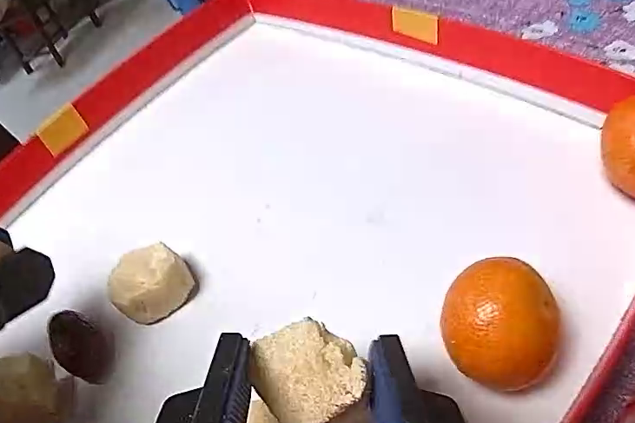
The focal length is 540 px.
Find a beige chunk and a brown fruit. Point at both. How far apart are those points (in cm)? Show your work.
Beige chunk: pixel (307, 373), depth ≈ 12.0 cm
Brown fruit: pixel (80, 349), depth ≈ 16.7 cm
Difference across the image ≈ 7.8 cm
Depth difference = 16.7 − 12.0 = 4.7 cm
Total distance = √(difference across the image² + depth difference²) = √(7.8² + 4.7²) = 9.1 cm
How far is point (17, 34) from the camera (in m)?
2.827
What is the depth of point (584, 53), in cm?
21.8
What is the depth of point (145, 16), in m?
2.700
